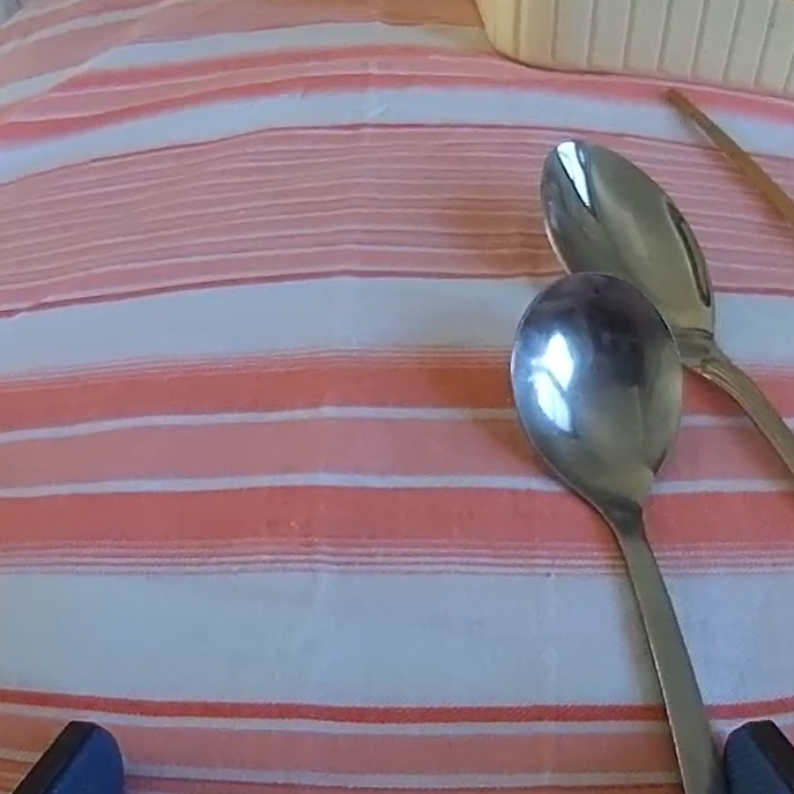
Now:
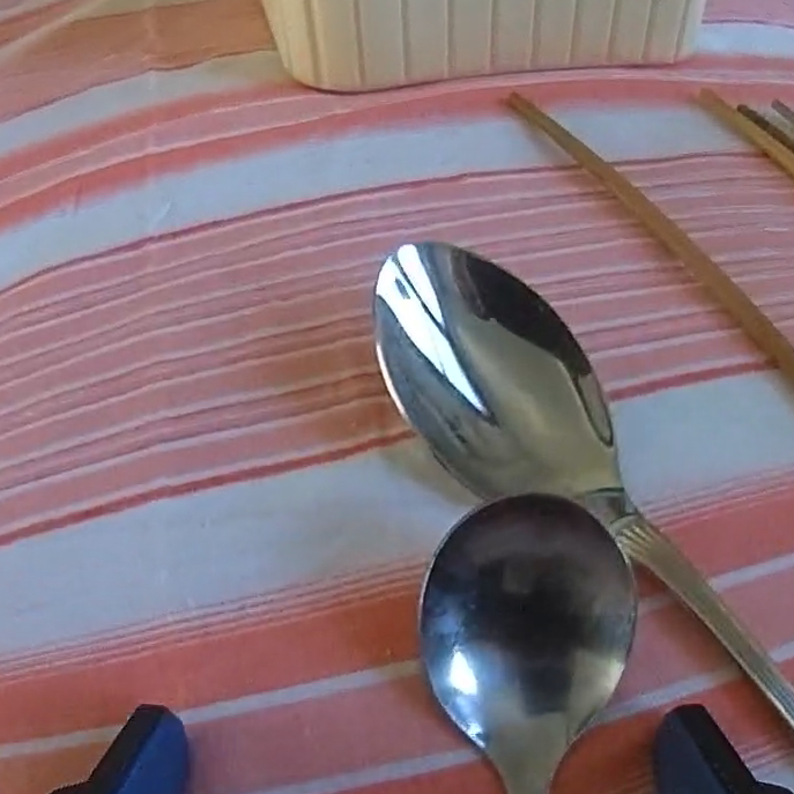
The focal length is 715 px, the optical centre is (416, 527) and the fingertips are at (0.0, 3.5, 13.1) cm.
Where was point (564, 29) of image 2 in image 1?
[721, 50]
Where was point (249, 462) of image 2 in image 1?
[424, 268]
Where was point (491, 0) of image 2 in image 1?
[665, 14]
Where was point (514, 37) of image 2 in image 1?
[680, 49]
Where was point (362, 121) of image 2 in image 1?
[550, 86]
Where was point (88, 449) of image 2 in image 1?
[288, 239]
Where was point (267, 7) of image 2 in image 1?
out of view
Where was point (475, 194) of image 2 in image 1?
[633, 148]
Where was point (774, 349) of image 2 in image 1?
out of view
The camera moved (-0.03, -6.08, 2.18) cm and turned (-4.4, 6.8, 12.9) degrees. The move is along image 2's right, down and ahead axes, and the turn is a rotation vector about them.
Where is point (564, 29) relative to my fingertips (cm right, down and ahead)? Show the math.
In image 1: (721, 50)
Lens distortion: too large to triangulate
Depth ≈ 19.5 cm
Right of the camera ≈ 5.0 cm
Down from the camera ≈ -16.8 cm
Offset = (right, down, depth) - fingertips = (5.0, -16.8, 19.5) - (0.0, 3.5, 13.1) = (5.0, -20.3, 6.4) cm
Between the fingers? no
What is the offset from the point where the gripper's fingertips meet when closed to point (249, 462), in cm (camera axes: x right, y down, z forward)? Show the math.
In image 1: (424, 268)
Lens distortion: small
With the camera's turn undone = (424, 268) rotated by (4.4, -6.8, -12.9) degrees = (271, 216)
Disparity in y = 216 - 462 = -246 px
Pixels from centre = 216 - 527 = -311 px
Depth = (focal length × move down - pixels from centre × move ahead) / disparity = (715 × (-6.08) - (-311) × 2.18) / (-246) = (-4347.2 - (-677.98)) / (-246) = -3669.22 / (-246) = 14.9 cm
Right of the camera = (x - centre x) × depth / focal length = (249 - 416) × 14.9 / 715 = -3.5 cm
Down from the camera = (y - centre y) × depth / focal length = (462 - 527) × 14.9 / 715 = -1.4 cm
Offset = (right, down, depth) - fingertips = (-3.5, -1.4, 14.9) - (0.0, 3.5, 13.1) = (-3.5, -4.9, 1.8) cm
Between the fingers? no
